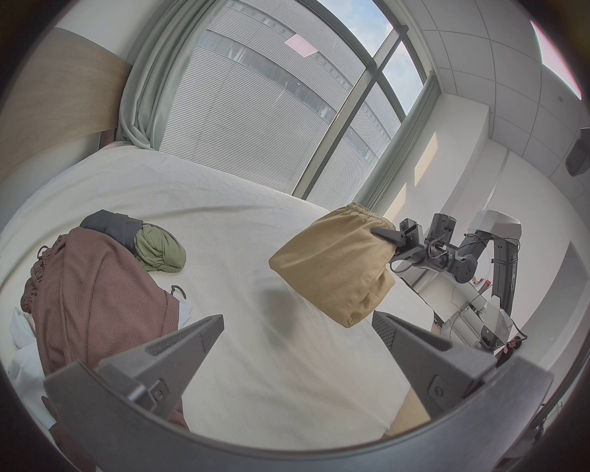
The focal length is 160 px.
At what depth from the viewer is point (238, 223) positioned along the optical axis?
22.52 inches

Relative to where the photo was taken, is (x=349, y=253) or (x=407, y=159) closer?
(x=349, y=253)

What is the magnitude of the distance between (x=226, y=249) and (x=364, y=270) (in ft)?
1.182

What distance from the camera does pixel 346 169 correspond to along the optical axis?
5.363ft

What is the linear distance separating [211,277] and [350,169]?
177.8 cm

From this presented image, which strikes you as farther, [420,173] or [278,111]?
[420,173]

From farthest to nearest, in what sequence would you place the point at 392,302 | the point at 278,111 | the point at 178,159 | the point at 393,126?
the point at 393,126
the point at 278,111
the point at 178,159
the point at 392,302

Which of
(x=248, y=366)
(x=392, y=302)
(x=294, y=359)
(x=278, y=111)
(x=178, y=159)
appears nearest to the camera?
(x=248, y=366)

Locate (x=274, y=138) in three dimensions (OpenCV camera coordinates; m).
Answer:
(-0.174, -0.823, 1.212)

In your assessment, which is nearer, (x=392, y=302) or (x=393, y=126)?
(x=392, y=302)

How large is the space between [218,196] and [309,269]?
0.604m

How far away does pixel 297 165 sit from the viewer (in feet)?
4.843

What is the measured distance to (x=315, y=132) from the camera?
134.5 cm

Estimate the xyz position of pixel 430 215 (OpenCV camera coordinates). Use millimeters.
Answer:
(1648, -254, 1561)

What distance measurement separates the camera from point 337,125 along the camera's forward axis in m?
1.305

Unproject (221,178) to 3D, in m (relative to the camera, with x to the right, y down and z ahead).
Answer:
(-0.460, -0.362, 0.905)

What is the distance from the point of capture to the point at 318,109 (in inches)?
47.41

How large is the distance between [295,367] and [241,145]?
1365 millimetres

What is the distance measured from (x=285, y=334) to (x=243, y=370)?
0.117 meters

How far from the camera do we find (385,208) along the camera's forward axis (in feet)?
6.567

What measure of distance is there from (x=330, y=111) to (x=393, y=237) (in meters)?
1.573

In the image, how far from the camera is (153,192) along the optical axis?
0.426 meters

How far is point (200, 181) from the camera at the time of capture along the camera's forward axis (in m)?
0.705
